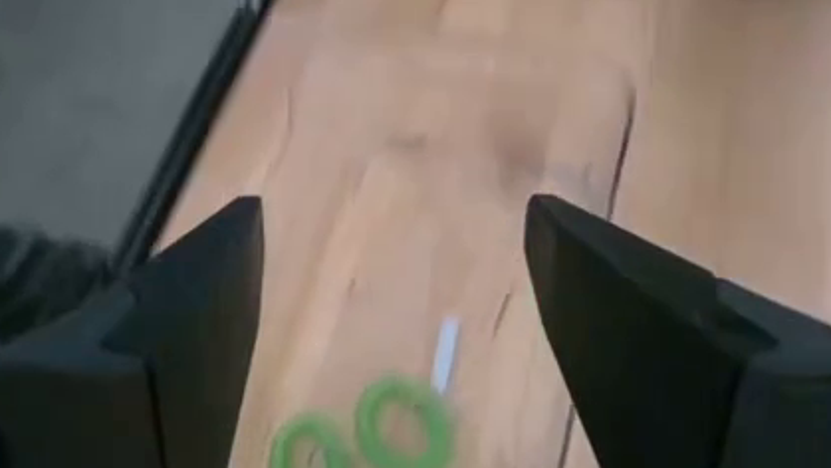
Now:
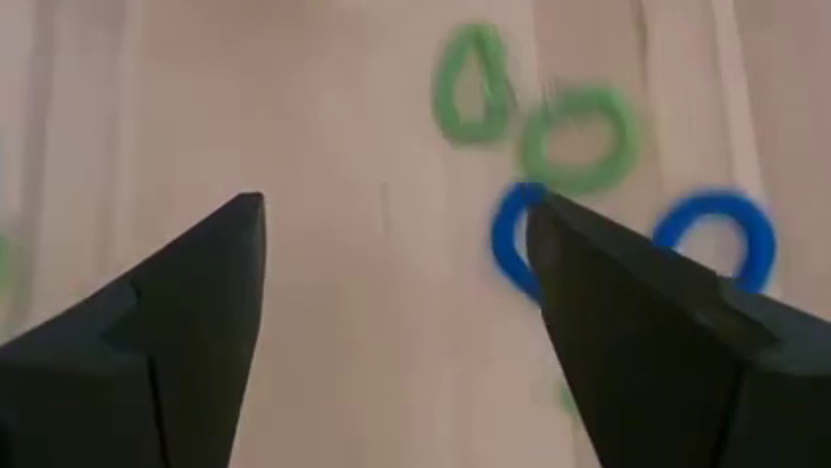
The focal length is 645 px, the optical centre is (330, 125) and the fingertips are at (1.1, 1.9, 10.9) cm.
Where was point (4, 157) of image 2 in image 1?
[468, 352]
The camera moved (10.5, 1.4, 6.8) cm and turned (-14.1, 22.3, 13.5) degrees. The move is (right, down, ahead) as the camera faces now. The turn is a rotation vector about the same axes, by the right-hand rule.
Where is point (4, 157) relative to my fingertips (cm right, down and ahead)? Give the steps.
In image 1: (468, 352)
Lens distortion: small
Corrected for the turn = (468, 352) rotated by (14.1, -22.3, -13.5) degrees = (242, 175)
Parallax in x = 242 − 4 = 238 px
Pixels from centre = 242 − 330 = -88 px
Depth = (focal length × move right − pixels from centre × move ahead) ÷ parallax = (645 × 10.5 − (-88) × 6.8) ÷ 238 = (6772.5 − (-598.4)) ÷ 238 = 7370.9 ÷ 238 = 31.0 cm
Right of the camera = (x − centre x) × depth ÷ focal length = (4 − 330) × 31.0 ÷ 645 = -15.7 cm
Down from the camera = (y − centre y) × depth ÷ focal length = (157 − 125) × 31.0 ÷ 645 = 1.5 cm
From the fingertips = (right, down, depth) − fingertips = (-15.7, 1.5, 31.0) − (1.1, 1.9, 10.9) = (-16.8, -0.4, 20.1) cm
If I closed now, would that point be between the fingertips? no
